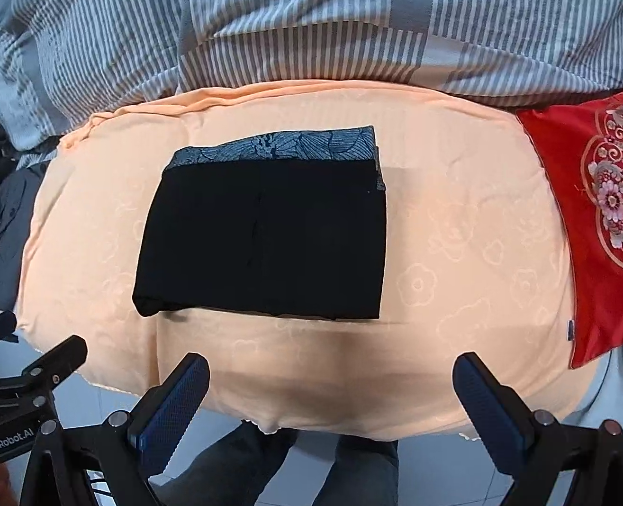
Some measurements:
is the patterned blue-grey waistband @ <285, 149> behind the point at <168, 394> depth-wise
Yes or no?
yes
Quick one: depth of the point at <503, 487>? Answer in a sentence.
The distance between the lens and the point at <503, 487> is 64.5cm.
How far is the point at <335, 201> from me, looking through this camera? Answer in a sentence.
The z-distance from the camera to the point at <335, 201> is 28.7cm.
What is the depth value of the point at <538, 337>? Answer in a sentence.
The point at <538, 337> has a depth from the camera of 27.9cm.
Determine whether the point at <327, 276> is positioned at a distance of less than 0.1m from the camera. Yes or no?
no
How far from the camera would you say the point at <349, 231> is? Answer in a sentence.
The point at <349, 231> is at a depth of 28.0cm.
